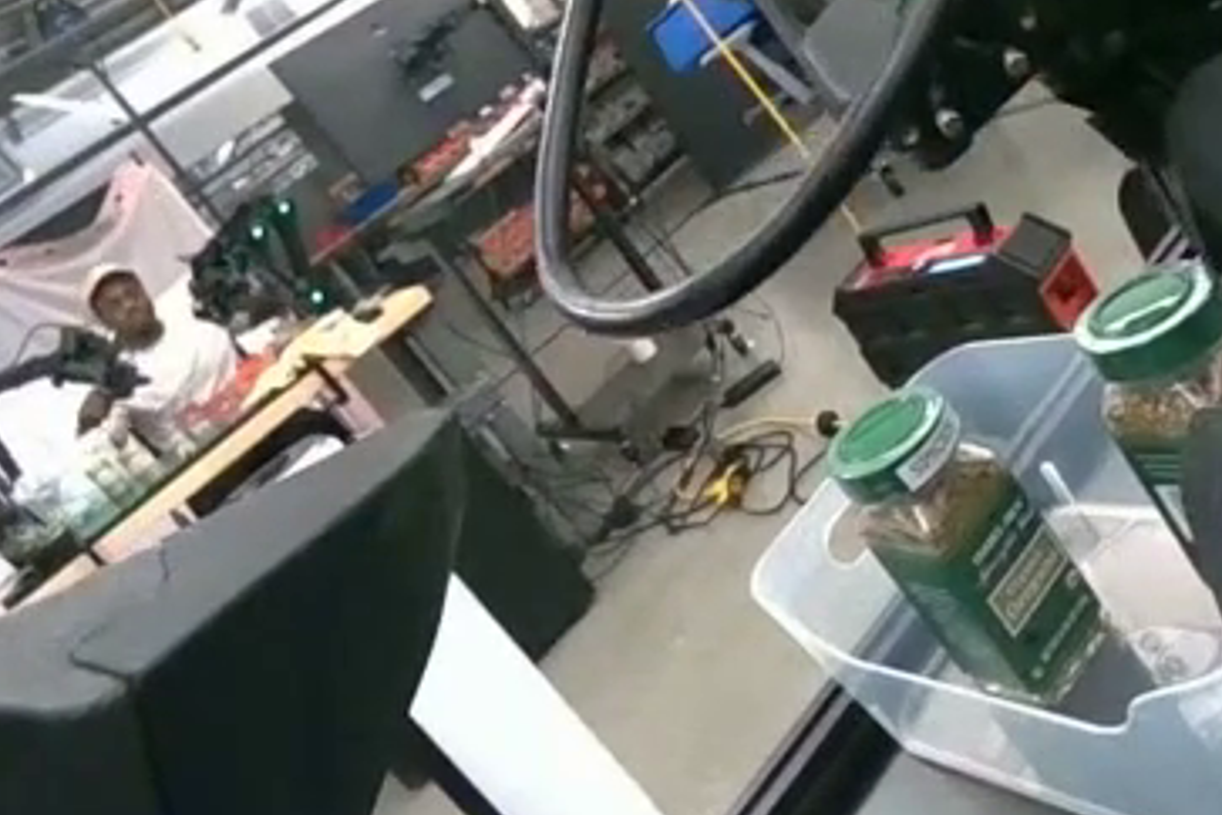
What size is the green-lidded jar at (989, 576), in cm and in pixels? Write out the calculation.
Physical span ≈ 11.3 cm
Opposite edges: (865, 411), (1071, 685)
Apparent span = √((1071 − 865)² + (685 − 411)²) = 343 px
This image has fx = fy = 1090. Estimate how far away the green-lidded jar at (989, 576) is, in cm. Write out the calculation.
Distance = focal length × physical span / apparent span = 1090 × 11.3 / 343 = 35.9 cm
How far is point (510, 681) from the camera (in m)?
1.313
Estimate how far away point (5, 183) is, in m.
3.955
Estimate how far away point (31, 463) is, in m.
2.704
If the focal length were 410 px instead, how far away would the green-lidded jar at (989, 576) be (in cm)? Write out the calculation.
Distance = focal length × physical span / apparent span = 410 × 11.3 / 343 = 13.5 cm
